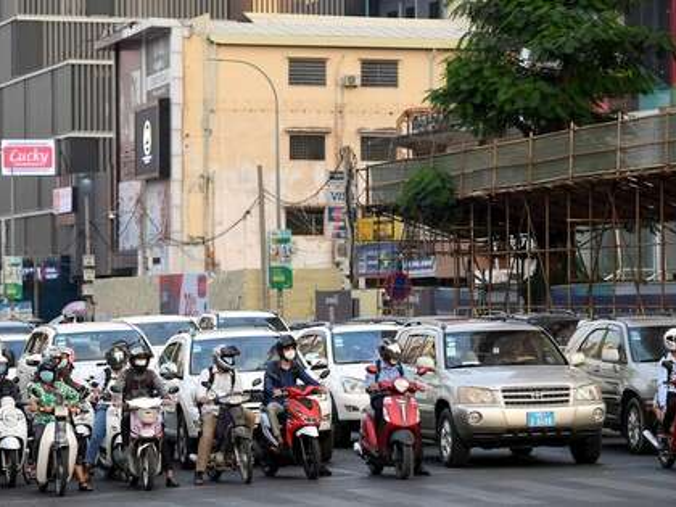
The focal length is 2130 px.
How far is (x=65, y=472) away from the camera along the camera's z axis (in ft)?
76.5

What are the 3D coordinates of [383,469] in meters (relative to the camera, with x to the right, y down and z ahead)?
(0.55, 2.57, 25.45)

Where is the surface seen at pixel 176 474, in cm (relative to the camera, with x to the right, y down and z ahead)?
(-201, 273, 2642)

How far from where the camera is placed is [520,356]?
25935 mm

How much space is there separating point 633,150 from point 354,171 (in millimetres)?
21057

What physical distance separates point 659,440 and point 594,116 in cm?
2654

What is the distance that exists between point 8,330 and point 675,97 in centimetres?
2470

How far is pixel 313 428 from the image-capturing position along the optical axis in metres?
24.0

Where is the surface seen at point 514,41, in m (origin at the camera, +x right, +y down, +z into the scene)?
(4.13, -4.98, 50.05)

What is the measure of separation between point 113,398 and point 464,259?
40047 millimetres

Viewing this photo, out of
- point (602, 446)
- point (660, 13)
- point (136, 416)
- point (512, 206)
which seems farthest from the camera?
point (660, 13)

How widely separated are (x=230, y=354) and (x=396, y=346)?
1.92 meters

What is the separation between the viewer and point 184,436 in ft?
91.1

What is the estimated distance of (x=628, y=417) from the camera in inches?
1082

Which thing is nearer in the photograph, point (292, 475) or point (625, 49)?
point (292, 475)

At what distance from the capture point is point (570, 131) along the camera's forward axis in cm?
4334

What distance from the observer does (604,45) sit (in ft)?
163

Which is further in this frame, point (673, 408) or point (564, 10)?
point (564, 10)

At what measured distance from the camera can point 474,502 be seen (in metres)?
20.7

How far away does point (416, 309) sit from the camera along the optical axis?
57.2 meters

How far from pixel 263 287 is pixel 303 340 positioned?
44.7 metres

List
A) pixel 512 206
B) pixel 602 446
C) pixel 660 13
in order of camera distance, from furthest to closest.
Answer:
pixel 660 13
pixel 512 206
pixel 602 446

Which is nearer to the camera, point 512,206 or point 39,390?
point 39,390
